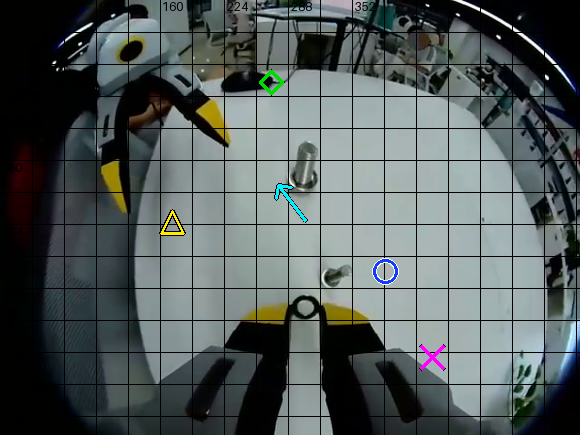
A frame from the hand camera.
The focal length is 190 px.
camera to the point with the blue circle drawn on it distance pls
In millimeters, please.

The distance from the camera to the point with the blue circle drawn on it is 203 millimetres.

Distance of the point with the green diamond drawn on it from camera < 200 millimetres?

no

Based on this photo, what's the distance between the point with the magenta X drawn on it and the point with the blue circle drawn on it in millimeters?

Going straight from the point with the magenta X drawn on it to the point with the blue circle drawn on it covers 152 millimetres.

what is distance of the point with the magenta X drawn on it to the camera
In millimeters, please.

The point with the magenta X drawn on it is at a depth of 157 millimetres.

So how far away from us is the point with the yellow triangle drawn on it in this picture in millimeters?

The depth at the point with the yellow triangle drawn on it is 205 millimetres.

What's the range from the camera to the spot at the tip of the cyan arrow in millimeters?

The distance from the camera to the spot at the tip of the cyan arrow is 237 millimetres.

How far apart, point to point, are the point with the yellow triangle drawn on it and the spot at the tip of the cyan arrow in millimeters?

Taking depth into account, the point with the yellow triangle drawn on it and the spot at the tip of the cyan arrow are 145 millimetres apart.

